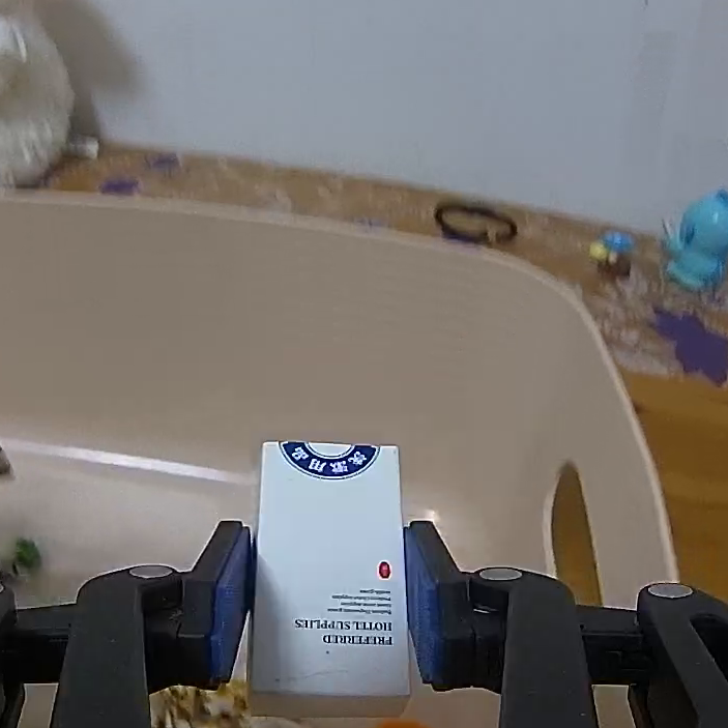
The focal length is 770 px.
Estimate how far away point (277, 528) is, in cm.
13.8
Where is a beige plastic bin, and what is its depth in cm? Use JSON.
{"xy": [128, 348], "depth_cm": 28.9}
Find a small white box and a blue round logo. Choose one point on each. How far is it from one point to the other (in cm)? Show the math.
Small white box: at (330, 601), depth ≈ 12.9 cm
Blue round logo: at (324, 460), depth ≈ 14.9 cm
Gap across the image ≈ 2.2 cm
Depth gap = 14.9 − 12.9 = 2.0 cm
Total distance = √(gap across the image² + depth gap²) = √(2.2² + 2.0²) = 3.0 cm
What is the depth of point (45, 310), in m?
0.283
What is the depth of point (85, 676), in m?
0.070
